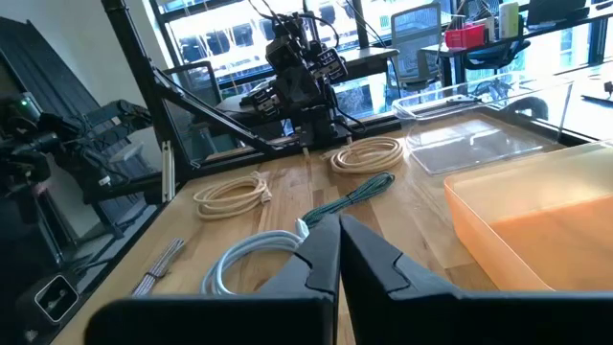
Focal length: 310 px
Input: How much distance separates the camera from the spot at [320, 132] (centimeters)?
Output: 74.9 cm.
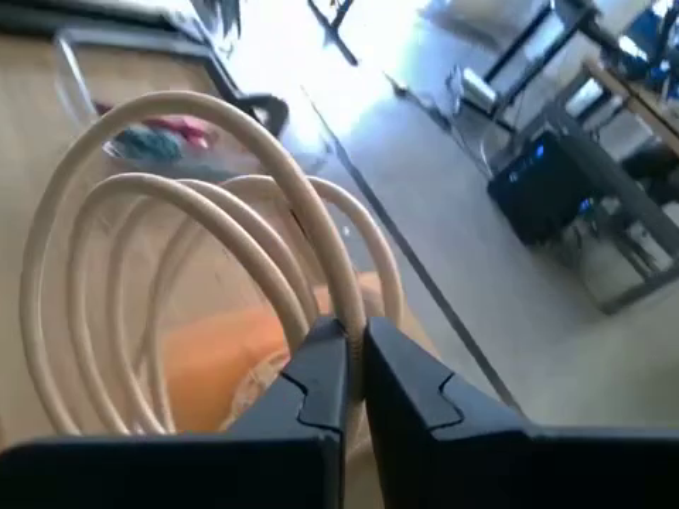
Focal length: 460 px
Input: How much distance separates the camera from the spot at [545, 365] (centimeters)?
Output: 217.4 cm.
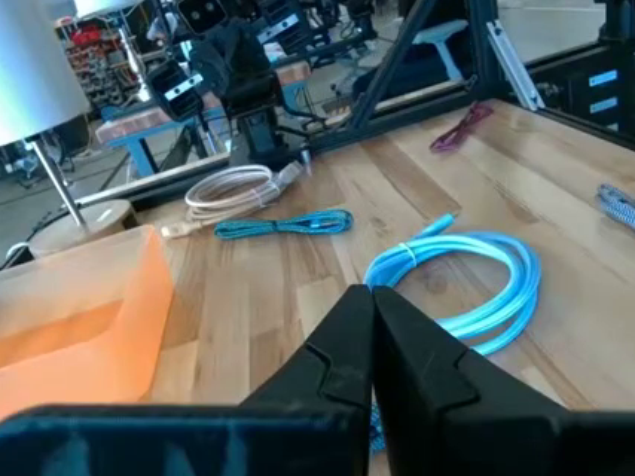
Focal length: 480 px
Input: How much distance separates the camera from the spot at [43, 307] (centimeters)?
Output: 50.7 cm.
